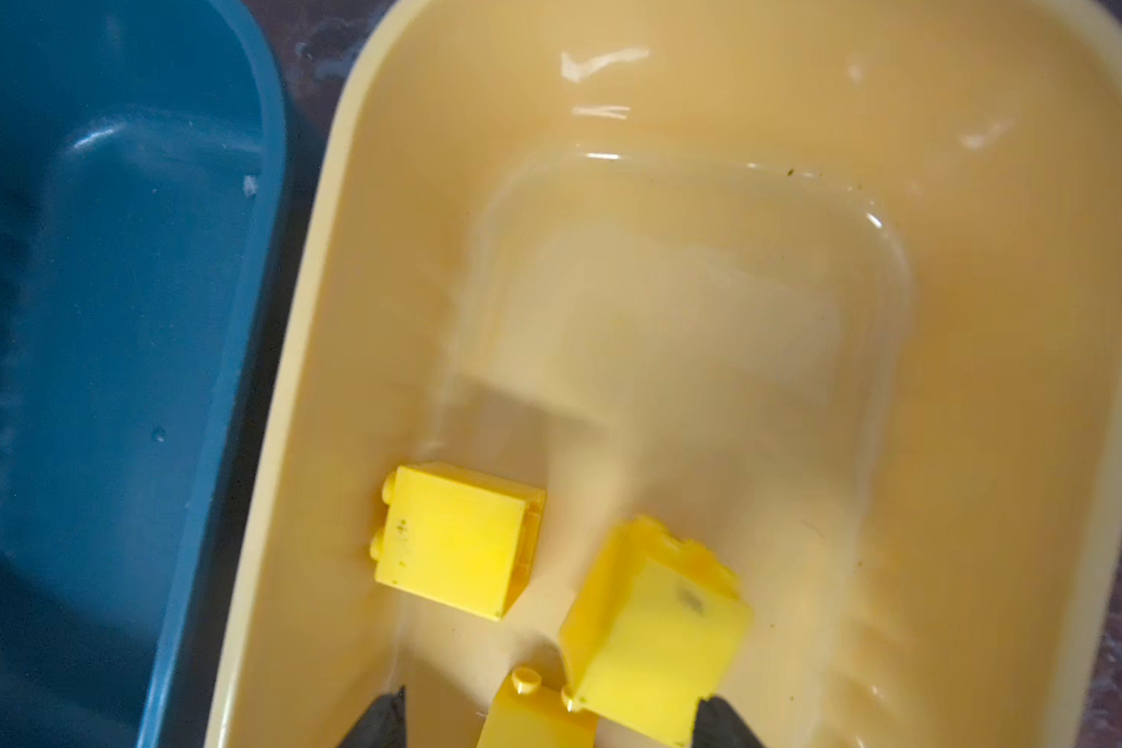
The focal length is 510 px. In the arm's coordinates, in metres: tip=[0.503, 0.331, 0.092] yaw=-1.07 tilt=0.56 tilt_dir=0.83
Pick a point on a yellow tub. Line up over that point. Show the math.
Yellow tub: at (699, 284)
Where the gripper would land: (574, 621)
Error right in the image ≈ 0.039 m
Error up in the image ≈ 0.096 m
Image right, in the arm's axes = (cos(yaw), sin(yaw)) = (cos(-1.07), sin(-1.07)) = (0.480, -0.877)
Image up, in the arm's axes = (-sin(yaw), cos(yaw)) = (0.877, 0.480)
Move = error right · image right + error up · image up = 0.039 · (0.480, -0.877) + 0.096 · (0.877, 0.480) = (0.103, 0.012) m
Goal = tip + move = (0.503, 0.331) + (0.103, 0.012) = (0.606, 0.343) m
Distance to move = √(0.103² + 0.012²) = 0.104 m
Lined up before the move (within 0.02 m)? 0.104 ≥ 0.02, so no
